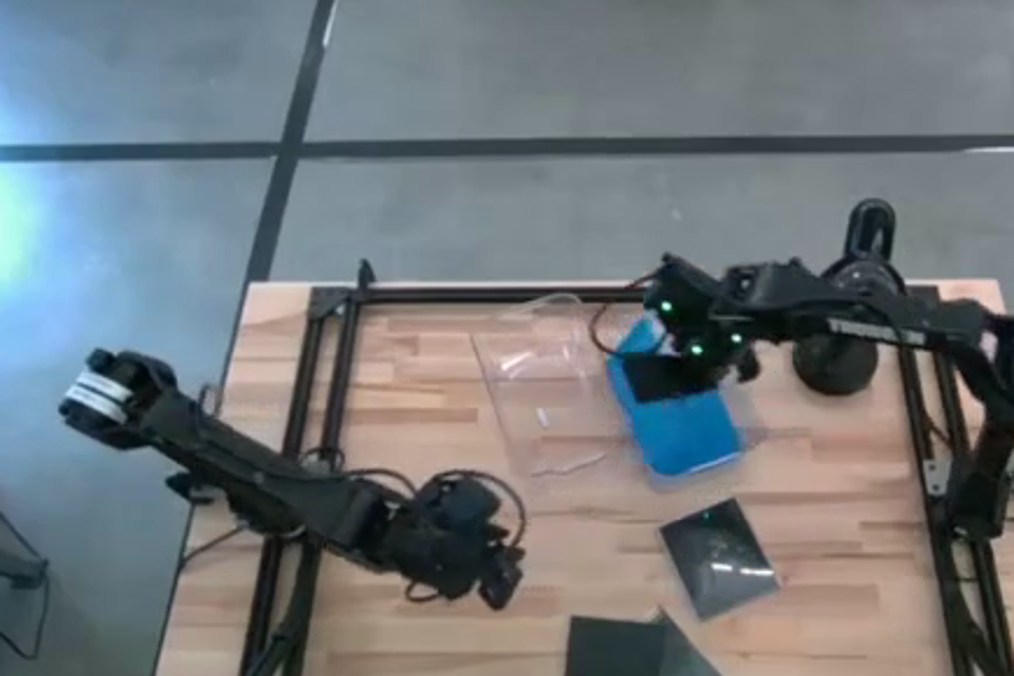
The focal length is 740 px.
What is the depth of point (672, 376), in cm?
89.5
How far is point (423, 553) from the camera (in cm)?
70.8
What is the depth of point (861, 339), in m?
0.73
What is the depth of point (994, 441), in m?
0.79
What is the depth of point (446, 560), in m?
0.73
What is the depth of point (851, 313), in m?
0.71
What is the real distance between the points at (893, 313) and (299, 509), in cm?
59.6
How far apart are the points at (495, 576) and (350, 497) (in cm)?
18.2
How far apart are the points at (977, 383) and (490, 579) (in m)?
0.53
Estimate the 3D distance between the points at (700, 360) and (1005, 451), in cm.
34.3
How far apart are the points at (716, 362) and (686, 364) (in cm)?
4.5
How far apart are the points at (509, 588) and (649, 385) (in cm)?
27.4
